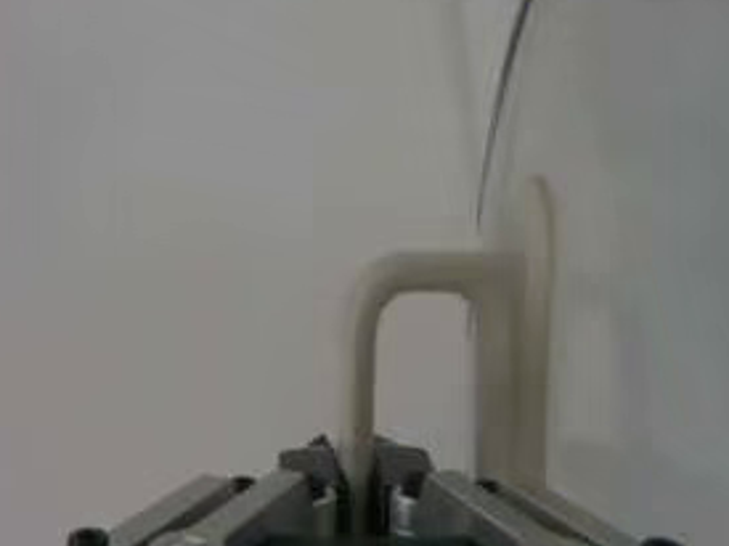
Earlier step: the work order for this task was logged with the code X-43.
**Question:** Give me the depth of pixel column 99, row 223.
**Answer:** 558 millimetres

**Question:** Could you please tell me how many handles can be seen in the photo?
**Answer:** One

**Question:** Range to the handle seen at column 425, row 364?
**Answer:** 580 millimetres

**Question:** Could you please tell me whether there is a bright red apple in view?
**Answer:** No, there isn't.

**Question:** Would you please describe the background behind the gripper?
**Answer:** It is a plain, smooth, pale greyish-white surface.

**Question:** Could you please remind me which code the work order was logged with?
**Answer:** X-43

